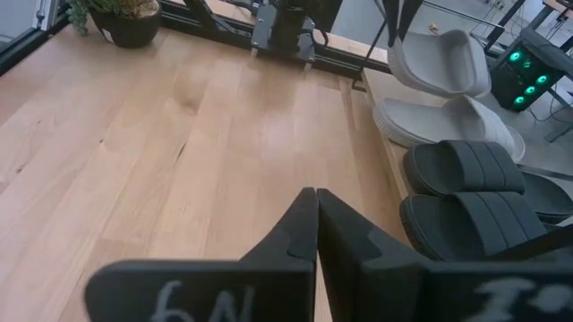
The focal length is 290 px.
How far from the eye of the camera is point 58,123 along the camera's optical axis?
33.0cm

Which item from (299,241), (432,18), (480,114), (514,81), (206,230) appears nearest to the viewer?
(299,241)

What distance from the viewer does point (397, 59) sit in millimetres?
400

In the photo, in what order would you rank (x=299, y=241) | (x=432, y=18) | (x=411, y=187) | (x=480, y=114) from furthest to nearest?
(x=432, y=18), (x=480, y=114), (x=411, y=187), (x=299, y=241)

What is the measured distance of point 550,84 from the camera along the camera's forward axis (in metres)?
2.680

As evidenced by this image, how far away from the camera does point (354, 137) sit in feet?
1.541

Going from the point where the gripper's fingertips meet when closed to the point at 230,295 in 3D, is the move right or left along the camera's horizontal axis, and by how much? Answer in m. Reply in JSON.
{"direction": "left", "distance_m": 0.017}

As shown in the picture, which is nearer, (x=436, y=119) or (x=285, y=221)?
(x=285, y=221)

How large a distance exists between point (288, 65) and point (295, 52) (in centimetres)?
2.8

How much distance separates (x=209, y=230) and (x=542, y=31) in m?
4.316

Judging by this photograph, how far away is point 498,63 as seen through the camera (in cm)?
308.3

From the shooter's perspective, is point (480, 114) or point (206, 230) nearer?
point (206, 230)

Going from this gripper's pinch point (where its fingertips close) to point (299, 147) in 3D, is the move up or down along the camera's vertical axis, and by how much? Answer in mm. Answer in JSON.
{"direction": "up", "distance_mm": 36}

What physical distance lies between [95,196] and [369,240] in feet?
0.994

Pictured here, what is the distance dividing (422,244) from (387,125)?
0.183m

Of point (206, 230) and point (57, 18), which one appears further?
point (57, 18)

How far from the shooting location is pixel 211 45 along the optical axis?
1.733 feet

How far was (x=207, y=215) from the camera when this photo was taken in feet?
1.015

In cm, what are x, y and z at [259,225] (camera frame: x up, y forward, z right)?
(-7.3, 31.8, -2.9)

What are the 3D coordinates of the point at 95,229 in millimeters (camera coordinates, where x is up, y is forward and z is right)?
(-65, 268, -176)

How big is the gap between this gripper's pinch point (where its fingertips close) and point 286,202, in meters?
0.243

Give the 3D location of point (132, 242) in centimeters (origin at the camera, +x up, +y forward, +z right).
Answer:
(-7.8, 26.9, -14.2)

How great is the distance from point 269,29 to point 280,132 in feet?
0.820

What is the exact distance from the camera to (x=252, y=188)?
34.9 centimetres

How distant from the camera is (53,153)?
0.997 ft

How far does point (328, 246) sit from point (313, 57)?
520 millimetres

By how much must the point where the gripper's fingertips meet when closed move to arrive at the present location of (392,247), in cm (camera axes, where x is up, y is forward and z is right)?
(-0.1, -4.4, 1.3)
